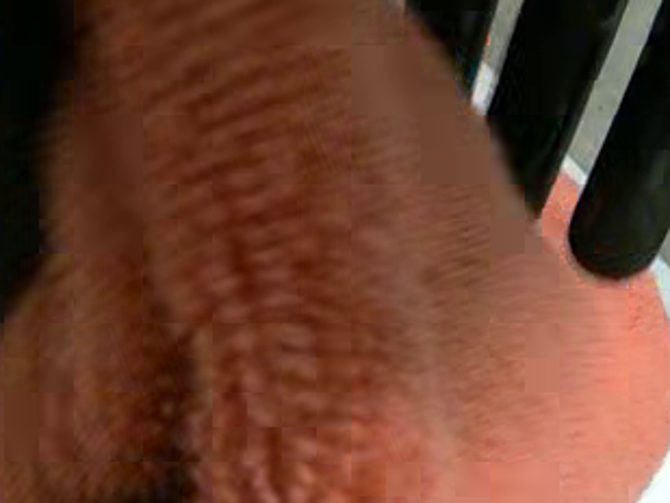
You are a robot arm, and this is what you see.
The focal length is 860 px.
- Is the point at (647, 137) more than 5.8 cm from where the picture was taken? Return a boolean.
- True
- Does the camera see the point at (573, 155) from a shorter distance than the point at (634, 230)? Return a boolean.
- False
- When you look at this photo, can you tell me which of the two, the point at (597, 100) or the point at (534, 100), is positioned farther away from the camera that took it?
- The point at (597, 100).
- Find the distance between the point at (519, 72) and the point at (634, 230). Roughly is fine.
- 3 cm.
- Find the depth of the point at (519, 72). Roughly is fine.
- 13 cm.
